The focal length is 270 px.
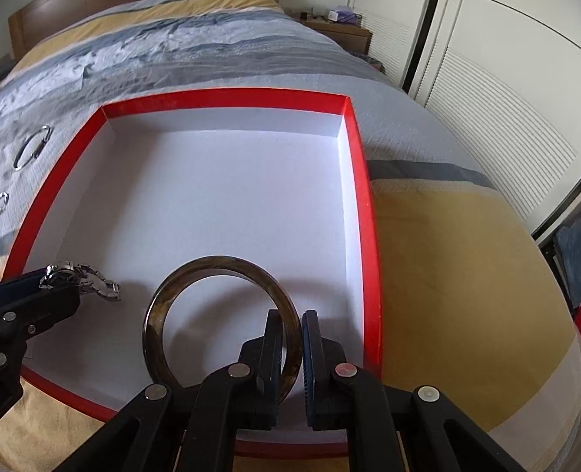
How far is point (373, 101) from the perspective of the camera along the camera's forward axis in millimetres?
269

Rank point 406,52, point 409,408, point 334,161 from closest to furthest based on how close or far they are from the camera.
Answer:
point 409,408
point 334,161
point 406,52

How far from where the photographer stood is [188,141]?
0.630 ft

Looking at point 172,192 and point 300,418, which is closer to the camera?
point 300,418

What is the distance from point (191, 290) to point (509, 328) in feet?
0.649

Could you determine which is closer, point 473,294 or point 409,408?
point 409,408

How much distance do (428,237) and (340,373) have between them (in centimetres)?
12.0

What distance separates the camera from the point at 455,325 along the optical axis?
125 mm

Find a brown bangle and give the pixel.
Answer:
(200,270)

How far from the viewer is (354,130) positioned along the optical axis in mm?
151

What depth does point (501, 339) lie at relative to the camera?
12.0 centimetres

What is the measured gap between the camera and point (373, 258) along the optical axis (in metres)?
0.105

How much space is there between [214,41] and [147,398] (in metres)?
0.600

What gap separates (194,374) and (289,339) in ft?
0.159

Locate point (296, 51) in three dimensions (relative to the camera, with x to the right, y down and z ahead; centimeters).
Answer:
(0.9, -30.7, 37.1)

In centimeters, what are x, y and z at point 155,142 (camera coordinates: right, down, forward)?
(-11.1, -7.8, 19.3)

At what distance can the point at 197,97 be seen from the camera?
171 mm

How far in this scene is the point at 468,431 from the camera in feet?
0.141
